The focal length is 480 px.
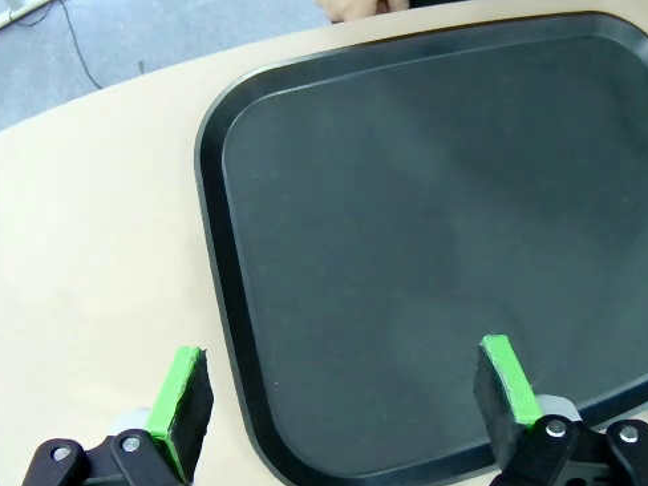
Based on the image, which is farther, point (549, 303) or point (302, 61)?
point (302, 61)

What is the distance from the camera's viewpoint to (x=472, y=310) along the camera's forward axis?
0.859 ft

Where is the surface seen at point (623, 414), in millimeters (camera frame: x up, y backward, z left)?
(-105, -235, -176)

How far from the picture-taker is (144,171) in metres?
0.294

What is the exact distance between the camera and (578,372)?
0.820 feet

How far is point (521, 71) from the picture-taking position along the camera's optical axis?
0.943 feet

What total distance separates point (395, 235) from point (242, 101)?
0.413ft

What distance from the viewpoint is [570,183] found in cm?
27.2

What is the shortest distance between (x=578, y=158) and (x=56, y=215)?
1.137ft

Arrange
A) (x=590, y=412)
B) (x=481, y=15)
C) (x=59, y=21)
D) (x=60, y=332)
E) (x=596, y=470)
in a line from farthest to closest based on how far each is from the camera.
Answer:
(x=59, y=21) > (x=481, y=15) > (x=60, y=332) > (x=590, y=412) > (x=596, y=470)

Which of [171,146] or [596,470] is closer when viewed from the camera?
[596,470]

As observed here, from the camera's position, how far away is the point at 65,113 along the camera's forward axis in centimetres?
30.7

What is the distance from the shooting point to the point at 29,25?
4.478ft

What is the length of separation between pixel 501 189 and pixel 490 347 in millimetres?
169

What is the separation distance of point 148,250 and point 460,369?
0.198 m

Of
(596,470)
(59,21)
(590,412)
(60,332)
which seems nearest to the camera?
(596,470)

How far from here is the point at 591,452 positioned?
9.0 cm

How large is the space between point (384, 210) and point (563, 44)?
0.180 meters

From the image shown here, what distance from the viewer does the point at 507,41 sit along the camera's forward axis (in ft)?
0.953

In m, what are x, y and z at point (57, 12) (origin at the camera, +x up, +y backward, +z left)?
(0.786, -1.362, 0.939)

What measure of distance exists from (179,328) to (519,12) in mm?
315

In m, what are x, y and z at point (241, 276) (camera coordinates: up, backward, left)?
(-0.020, -0.273, 0.048)

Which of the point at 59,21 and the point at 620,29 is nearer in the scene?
the point at 620,29
